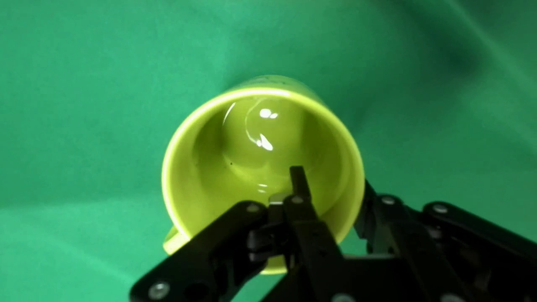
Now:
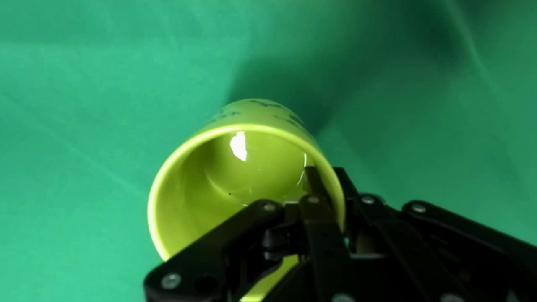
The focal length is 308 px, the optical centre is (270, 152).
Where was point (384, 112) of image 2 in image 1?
hidden
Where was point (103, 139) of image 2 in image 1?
hidden
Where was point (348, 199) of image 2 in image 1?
on the gripper
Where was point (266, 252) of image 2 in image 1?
on the gripper
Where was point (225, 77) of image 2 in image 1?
hidden
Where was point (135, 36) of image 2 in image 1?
hidden
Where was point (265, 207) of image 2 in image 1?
on the gripper
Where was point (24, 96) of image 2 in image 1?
[99, 247]
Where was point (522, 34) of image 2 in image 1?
out of view
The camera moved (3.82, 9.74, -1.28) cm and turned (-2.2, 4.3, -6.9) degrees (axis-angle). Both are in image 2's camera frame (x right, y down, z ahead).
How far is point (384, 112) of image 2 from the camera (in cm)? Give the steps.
Same point in image 1: hidden, so can't triangulate
Depth by eye ≈ 26.0 cm
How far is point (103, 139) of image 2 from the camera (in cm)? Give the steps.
Same point in image 1: hidden, so can't triangulate
Depth by eye ≈ 27.2 cm
